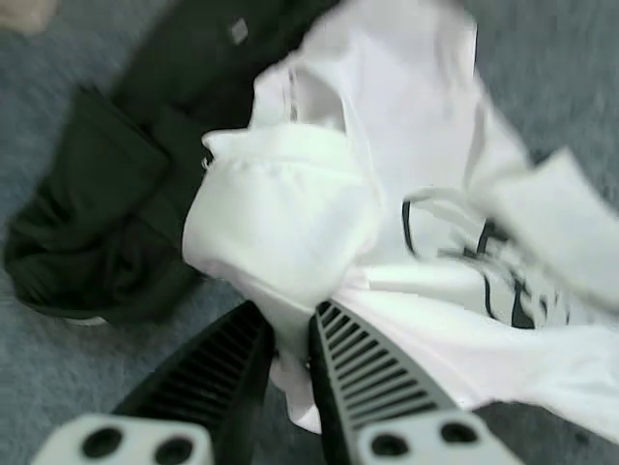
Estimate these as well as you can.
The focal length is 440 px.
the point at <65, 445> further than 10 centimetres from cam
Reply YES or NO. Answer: NO
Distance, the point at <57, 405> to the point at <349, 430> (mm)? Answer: 315
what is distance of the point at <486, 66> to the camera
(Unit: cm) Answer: 30.7
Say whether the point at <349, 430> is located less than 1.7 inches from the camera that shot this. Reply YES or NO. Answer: NO
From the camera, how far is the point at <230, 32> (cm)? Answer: 33.4
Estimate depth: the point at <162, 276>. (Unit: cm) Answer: 31.1
